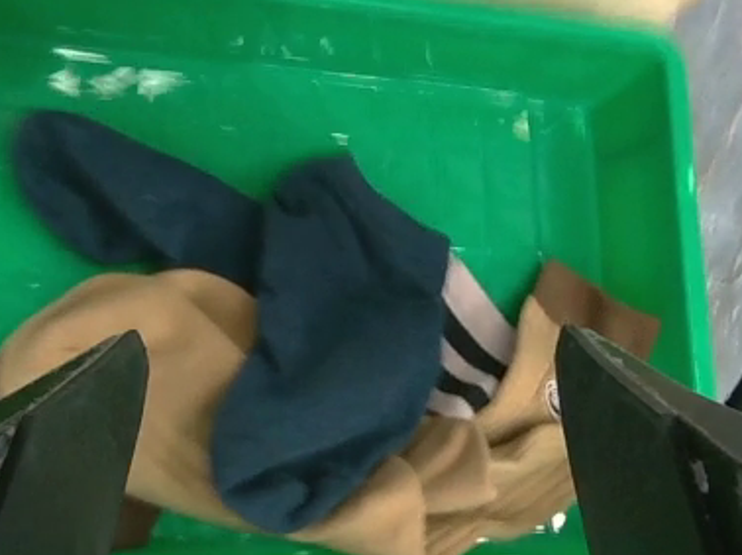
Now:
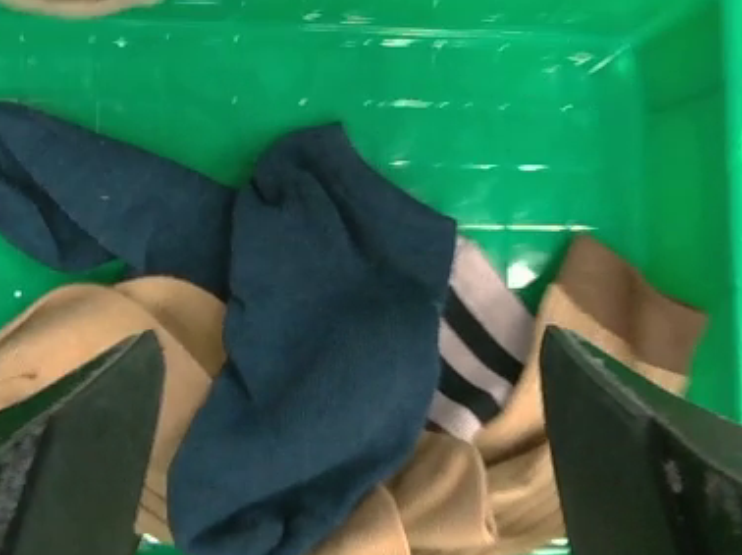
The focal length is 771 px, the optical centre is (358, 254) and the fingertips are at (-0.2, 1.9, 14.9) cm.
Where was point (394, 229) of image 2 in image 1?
[399, 241]
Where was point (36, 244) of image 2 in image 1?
[82, 236]
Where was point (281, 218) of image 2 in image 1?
[302, 227]
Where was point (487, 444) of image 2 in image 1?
[480, 430]
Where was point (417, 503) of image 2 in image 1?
[428, 467]
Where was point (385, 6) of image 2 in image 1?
[390, 58]
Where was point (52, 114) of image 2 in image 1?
[108, 126]
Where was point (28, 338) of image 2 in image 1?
[75, 313]
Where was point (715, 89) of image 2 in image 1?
[660, 135]
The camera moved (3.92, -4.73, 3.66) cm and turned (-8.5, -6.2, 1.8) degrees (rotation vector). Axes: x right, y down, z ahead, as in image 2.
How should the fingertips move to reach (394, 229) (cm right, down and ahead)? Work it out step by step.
In image 1: (399, 241)
Lens distortion: small
Without the rotation = (399, 241) rotated by (8.5, 6.2, -1.8) degrees = (483, 122)
Parallax in y = 122 − 229 = -107 px
Pixels from centre = 122 − 254 = -132 px
Depth = (focal length × move down − pixels from centre × move ahead) ÷ parallax = (771 × (-4.73) − (-132) × 3.66) ÷ (-107) = (-3646.83 − (-483.12)) ÷ (-107) = -3163.71 ÷ (-107) = 29.6 cm
Right of the camera = (x − centre x) × depth ÷ focal length = (394 − 358) × 29.6 ÷ 771 = 1.4 cm
Down from the camera = (y − centre y) × depth ÷ focal length = (229 − 254) × 29.6 ÷ 771 = -1.0 cm
From the fingertips = (right, down, depth) − fingertips = (1.4, -1.0, 29.6) − (-0.2, 1.9, 14.9) = (1.6, -2.9, 14.7) cm
Between the fingers? no
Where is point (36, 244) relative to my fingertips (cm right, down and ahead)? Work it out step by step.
In image 1: (82, 236)
Lens distortion: small
Without the rotation = (82, 236) rotated by (8.5, 6.2, -1.8) degrees = (168, 130)
Parallax in x = 168 − 36 = 132 px
Pixels from centre = 168 − 358 = -190 px
Depth = (focal length × move right − pixels from centre × move ahead) ÷ parallax = (771 × 3.92 − (-190) × 3.66) ÷ 132 = (3022.32 − (-695.4)) ÷ 132 = 3717.72 ÷ 132 = 28.2 cm
Right of the camera = (x − centre x) × depth ÷ focal length = (36 − 358) × 28.2 ÷ 771 = -11.8 cm
Down from the camera = (y − centre y) × depth ÷ focal length = (244 − 254) × 28.2 ÷ 771 = -0.4 cm
From the fingertips = (right, down, depth) − fingertips = (-11.8, -0.4, 28.2) − (-0.2, 1.9, 14.9) = (-11.6, -2.3, 13.3) cm
Between the fingers? no
